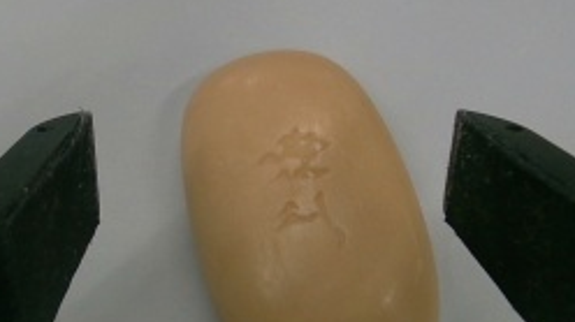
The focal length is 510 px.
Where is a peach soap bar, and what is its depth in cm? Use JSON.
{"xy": [309, 218], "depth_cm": 11.9}
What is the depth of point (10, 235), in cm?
6.6
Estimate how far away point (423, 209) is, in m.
0.146
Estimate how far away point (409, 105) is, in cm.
16.0
